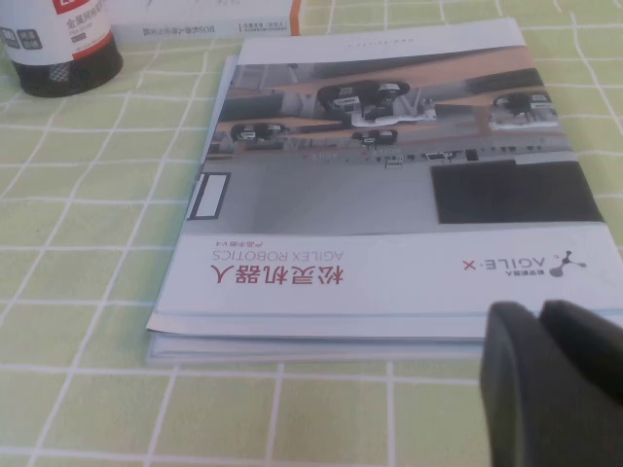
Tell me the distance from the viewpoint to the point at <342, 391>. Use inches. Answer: 9.7 inches
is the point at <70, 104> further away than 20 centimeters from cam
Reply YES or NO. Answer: YES
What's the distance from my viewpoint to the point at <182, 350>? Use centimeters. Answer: 26.5 centimeters
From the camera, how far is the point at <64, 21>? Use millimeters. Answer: 425 millimeters
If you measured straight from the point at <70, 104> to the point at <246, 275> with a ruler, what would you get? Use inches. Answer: 9.7 inches
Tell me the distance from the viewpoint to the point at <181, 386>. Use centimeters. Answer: 25.5 centimeters
